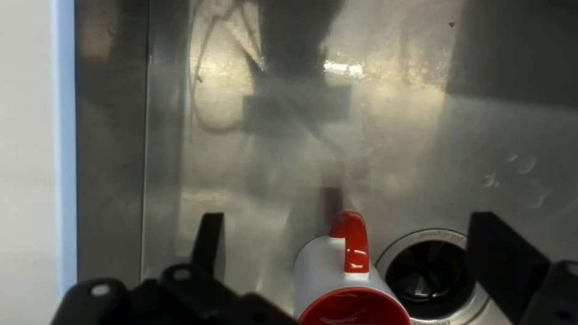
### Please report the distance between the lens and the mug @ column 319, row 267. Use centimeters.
38.0 cm

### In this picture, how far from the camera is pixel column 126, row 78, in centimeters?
33.0 cm

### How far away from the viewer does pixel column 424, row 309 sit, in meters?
0.477 m

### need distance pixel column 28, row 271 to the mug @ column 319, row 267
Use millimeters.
219 mm

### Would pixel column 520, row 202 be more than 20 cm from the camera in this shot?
Yes

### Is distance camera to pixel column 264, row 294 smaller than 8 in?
No

